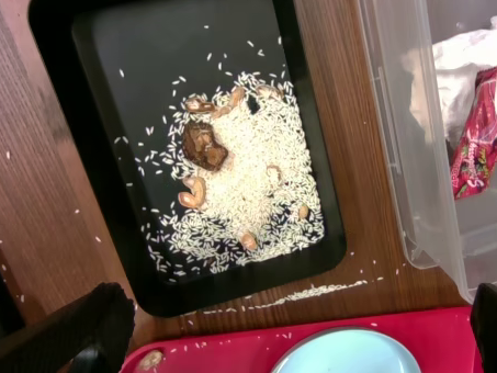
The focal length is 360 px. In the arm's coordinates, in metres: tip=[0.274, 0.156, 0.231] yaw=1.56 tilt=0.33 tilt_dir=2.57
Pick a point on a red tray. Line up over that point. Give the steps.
Red tray: at (435, 332)
Going straight down, the gripper lands at: (254, 165)
Error right in the image ≈ 0.202 m
Error up in the image ≈ -0.197 m
Image right, in the arm's axes = (cos(yaw), sin(yaw)) = (cos(1.56), sin(1.56)) = (0.011, 1.000)
Image up, in the arm's axes = (-sin(yaw), cos(yaw)) = (-1.000, 0.011)
Move = error right * image right + error up * image up = 0.202 * (0.011, 1.000) + (-0.197) * (-1.000, 0.011) = (0.199, 0.200) m
Target = tip + move = (0.274, 0.156) + (0.199, 0.200) = (0.473, 0.356) m
Distance to move = sqrt(0.199^2 + 0.200^2) = 0.282 m
Lined up before moving (within 0.02 m)? 0.282 >= 0.02, so no
